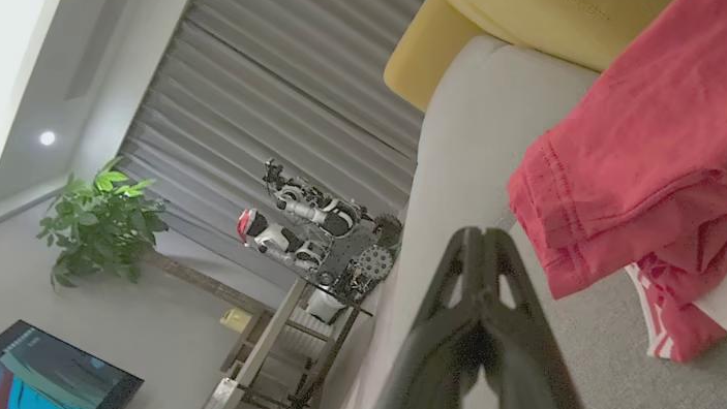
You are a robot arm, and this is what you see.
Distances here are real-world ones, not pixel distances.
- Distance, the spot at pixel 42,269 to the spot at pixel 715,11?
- approx. 3.847 m
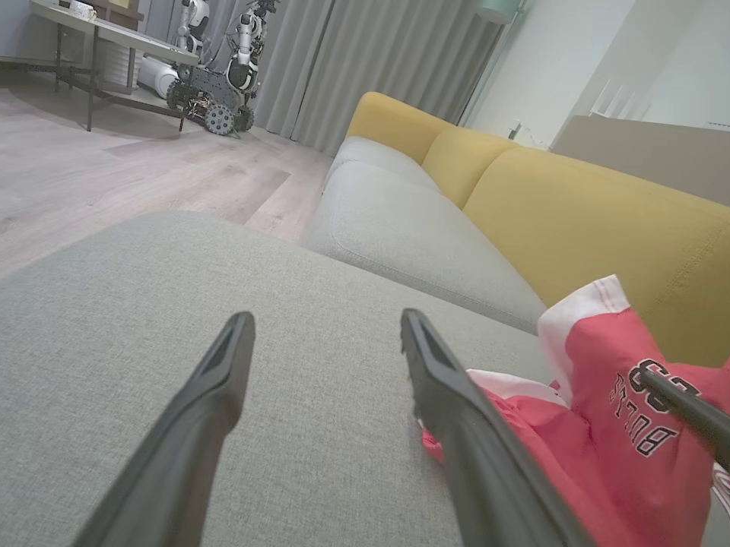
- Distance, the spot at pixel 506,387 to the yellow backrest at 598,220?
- approx. 0.769 m
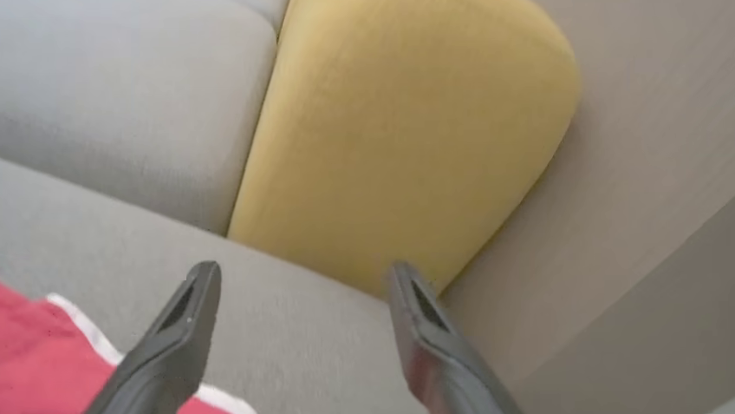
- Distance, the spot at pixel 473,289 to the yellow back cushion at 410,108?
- approx. 0.253 m
